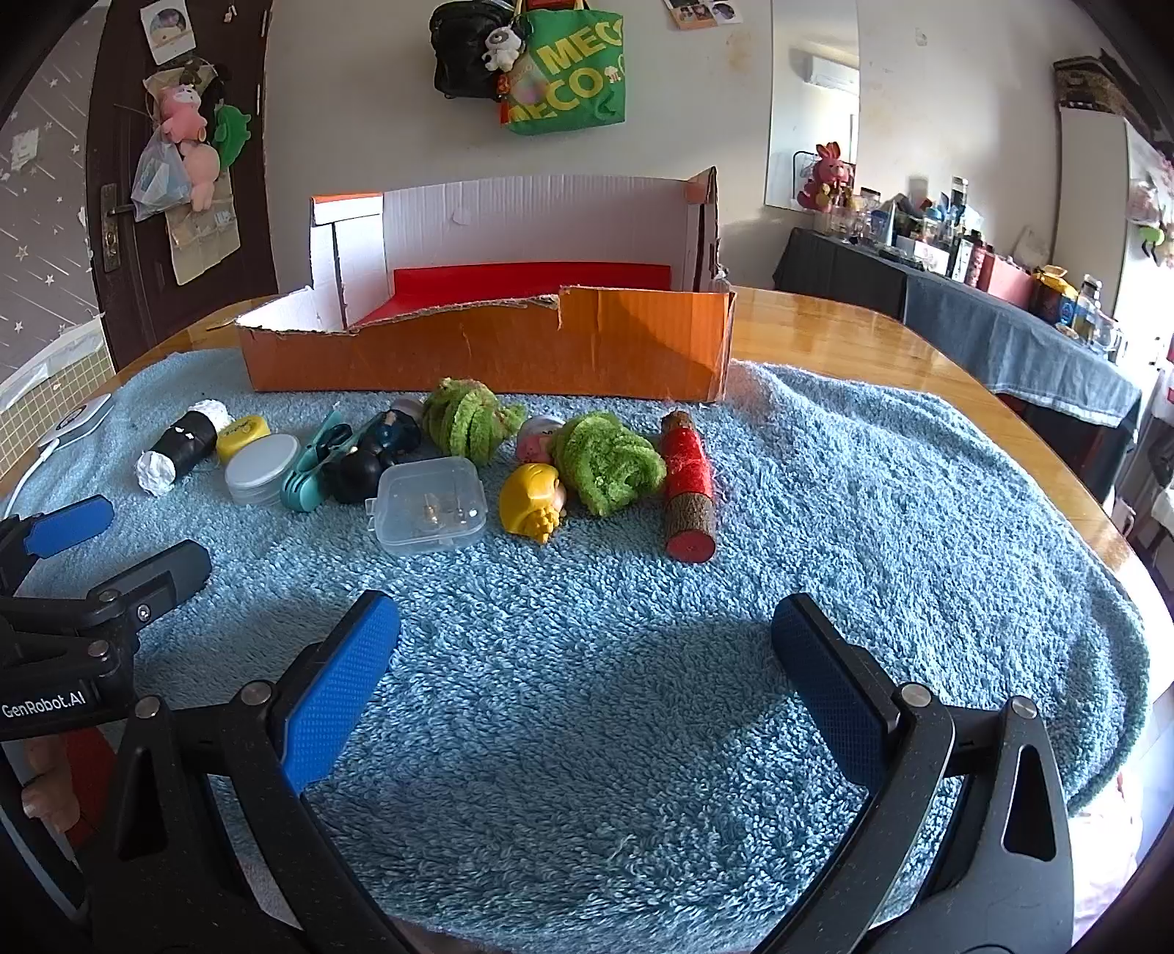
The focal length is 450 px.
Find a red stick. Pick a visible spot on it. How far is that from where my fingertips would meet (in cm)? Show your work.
Where the fingertips would meet: pixel (587, 593), depth ~ 12.9 cm
Red stick: pixel (690, 483), depth ~ 14.0 cm
Forward = object depth - fingertip depth = 14.0 - 12.9 = 1.1 cm
Right of the fingertips ~ 3.2 cm
Down from the fingertips ~ -3.2 cm
Distance = sqrt(forward**2 + right**2 + down**2) = sqrt(1.1**2 + 3.2**2 + (-3.2)**2) = 4.7 cm
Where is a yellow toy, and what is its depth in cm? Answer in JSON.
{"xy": [531, 503], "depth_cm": 13.1}
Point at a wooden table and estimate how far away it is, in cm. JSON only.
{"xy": [880, 344], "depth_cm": 34.1}
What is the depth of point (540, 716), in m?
0.091
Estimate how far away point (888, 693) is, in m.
0.061
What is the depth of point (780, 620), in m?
0.102
